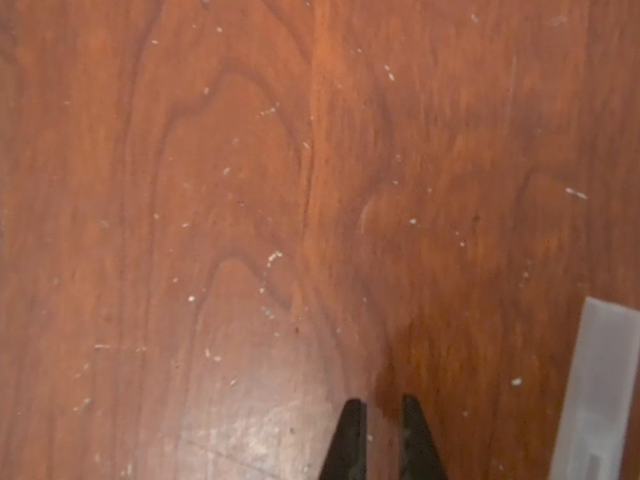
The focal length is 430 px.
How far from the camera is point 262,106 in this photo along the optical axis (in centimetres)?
11.1

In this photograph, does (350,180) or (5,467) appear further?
(5,467)

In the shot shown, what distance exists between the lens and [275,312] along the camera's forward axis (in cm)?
11.5

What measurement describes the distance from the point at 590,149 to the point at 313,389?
86mm

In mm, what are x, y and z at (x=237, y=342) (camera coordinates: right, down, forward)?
(-20, 24, 119)

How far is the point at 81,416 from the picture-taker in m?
0.13

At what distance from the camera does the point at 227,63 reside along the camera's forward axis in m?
0.11

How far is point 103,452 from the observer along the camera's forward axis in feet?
0.44

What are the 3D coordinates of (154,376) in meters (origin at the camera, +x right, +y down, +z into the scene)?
(-0.042, 0.032, 0.127)

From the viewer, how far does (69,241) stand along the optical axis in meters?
0.13

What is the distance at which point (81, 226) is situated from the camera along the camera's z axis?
12.9 centimetres

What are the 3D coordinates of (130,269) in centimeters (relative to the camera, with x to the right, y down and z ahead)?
(-4.9, 0.6, 12.6)

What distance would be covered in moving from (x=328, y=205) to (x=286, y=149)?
0.02 meters

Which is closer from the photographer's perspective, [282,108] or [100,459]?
[282,108]

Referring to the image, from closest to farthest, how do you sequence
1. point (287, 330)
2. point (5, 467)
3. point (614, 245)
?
point (614, 245)
point (287, 330)
point (5, 467)

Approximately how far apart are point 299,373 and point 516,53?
0.295 feet

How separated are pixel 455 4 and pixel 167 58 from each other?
0.249ft

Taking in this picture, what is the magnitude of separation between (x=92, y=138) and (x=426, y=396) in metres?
0.11

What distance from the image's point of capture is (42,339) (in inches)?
5.34

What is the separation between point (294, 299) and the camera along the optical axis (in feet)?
0.37

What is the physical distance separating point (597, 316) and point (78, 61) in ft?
0.48

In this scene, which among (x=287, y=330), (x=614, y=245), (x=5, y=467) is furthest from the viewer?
(x=5, y=467)
